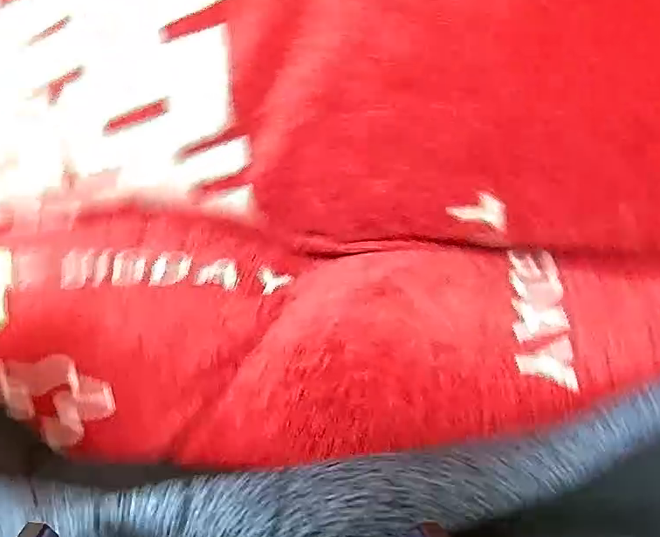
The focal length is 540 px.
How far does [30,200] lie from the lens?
50.5cm

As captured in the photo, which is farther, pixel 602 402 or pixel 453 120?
pixel 453 120

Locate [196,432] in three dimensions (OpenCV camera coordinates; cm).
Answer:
(-7.2, 8.9, 27.5)

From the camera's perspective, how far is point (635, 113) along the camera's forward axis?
26.2cm

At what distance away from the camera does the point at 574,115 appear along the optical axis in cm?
28.0

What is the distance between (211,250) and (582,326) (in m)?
0.286

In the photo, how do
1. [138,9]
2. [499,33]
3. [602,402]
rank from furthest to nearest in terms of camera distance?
[138,9] → [499,33] → [602,402]

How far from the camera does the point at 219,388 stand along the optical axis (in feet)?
1.033

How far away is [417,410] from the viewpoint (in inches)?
9.66

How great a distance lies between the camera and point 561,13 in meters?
0.258

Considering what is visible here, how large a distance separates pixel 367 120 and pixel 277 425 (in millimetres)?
205

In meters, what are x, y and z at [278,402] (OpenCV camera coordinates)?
(-0.027, 0.070, 0.274)

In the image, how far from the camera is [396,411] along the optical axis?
0.812 ft

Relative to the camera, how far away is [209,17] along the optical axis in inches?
14.62

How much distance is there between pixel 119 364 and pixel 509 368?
0.775ft

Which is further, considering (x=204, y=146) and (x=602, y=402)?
(x=204, y=146)

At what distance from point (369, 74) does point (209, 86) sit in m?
0.130

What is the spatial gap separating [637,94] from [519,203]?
10.8cm

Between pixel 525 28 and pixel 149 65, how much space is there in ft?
0.921

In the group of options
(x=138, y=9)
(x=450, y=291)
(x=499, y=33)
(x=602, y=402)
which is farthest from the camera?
(x=138, y=9)

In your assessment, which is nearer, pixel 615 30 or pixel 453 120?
pixel 615 30

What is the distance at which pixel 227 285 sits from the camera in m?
0.398

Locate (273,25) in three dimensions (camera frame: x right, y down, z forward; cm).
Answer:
(-3.2, -17.7, 35.9)
